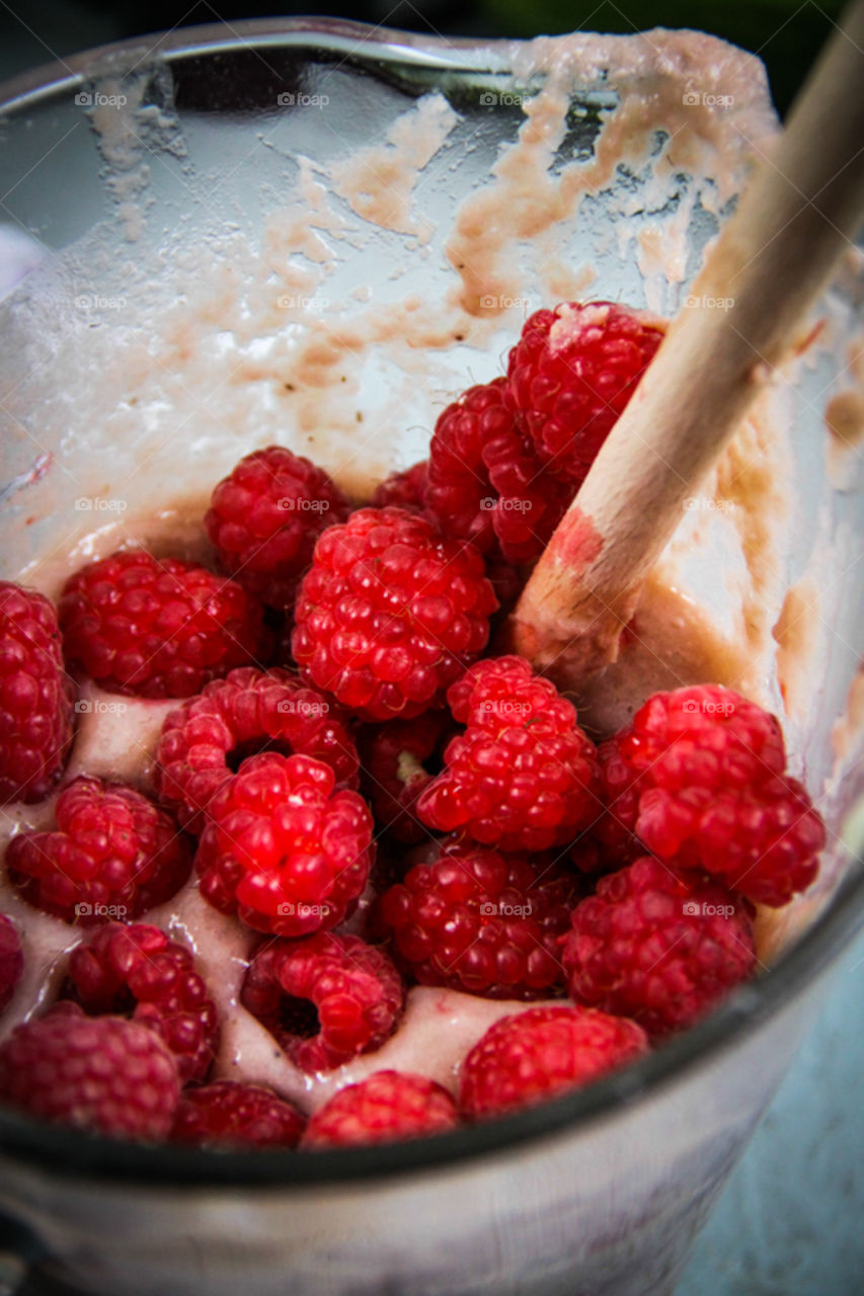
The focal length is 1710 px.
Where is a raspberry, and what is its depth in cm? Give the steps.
Pixel: (719, 794)
Edge pixels: (641, 708), (804, 887)
Size in pixels = √((804 − 641)² + (887 − 708)²) = 242 px
Actual size ≈ 2.3 cm
Distance from the camera = focal length × actual size ÷ size in pixels = 1710 × 2.3 ÷ 242 = 16.3 cm
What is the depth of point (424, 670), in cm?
18.2
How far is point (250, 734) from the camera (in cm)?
18.7
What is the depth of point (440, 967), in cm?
17.5
